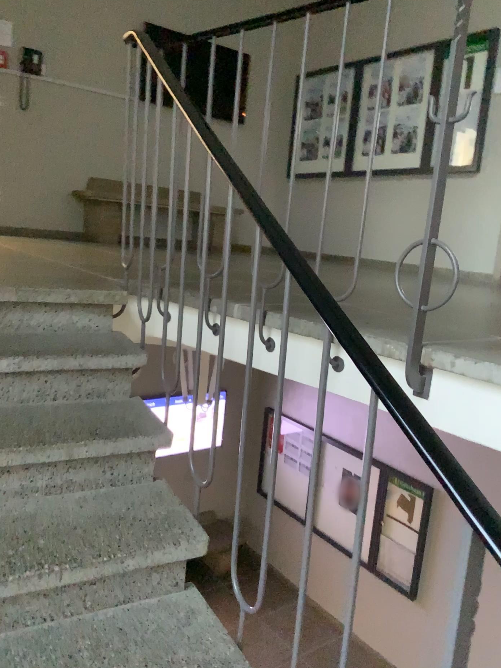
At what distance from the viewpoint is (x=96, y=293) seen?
82.7 inches

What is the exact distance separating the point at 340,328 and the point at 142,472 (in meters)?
0.84

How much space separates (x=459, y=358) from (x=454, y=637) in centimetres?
84

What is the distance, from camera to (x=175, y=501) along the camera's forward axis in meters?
1.62

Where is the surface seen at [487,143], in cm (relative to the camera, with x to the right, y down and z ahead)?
(189, -152, 458)

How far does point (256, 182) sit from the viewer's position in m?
1.89

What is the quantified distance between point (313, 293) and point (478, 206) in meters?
4.19

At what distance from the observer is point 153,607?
1394 millimetres

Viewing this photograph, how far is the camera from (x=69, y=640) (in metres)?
1.28

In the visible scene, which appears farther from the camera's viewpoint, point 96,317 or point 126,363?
point 96,317

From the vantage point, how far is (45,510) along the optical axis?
1487 mm

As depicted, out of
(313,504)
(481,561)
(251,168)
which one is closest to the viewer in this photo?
(481,561)

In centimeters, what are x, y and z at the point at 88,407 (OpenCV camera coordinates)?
(-49, 22, 176)

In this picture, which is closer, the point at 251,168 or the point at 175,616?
the point at 175,616

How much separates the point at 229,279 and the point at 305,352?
0.49 meters

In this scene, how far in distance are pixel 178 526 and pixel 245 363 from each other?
0.45 metres

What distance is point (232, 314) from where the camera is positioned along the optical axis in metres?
2.06

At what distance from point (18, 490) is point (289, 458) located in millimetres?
785

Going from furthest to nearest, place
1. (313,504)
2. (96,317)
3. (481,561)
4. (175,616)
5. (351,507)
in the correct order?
(96,317) → (175,616) → (313,504) → (351,507) → (481,561)

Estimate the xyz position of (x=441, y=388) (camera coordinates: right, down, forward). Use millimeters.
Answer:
(493, 140, 1496)

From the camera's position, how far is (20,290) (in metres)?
2.05

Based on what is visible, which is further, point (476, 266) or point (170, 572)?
point (476, 266)

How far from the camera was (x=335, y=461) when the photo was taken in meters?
1.02
